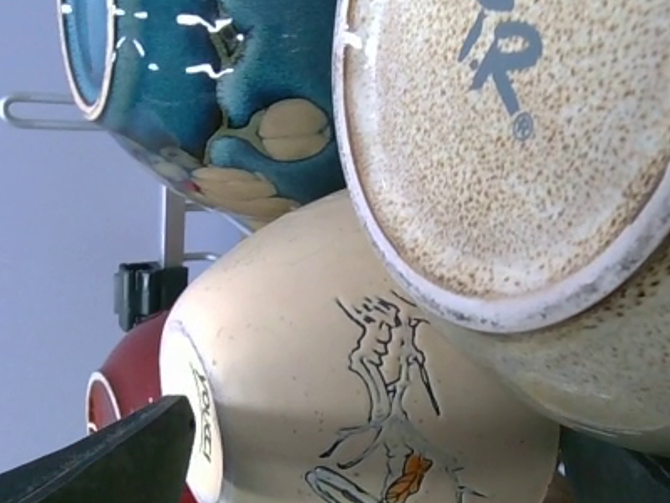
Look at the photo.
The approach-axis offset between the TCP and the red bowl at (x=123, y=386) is 5.6 cm.
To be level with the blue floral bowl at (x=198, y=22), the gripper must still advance 7.8 cm.
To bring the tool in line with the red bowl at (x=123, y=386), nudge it left.
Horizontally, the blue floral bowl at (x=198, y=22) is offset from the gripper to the left.
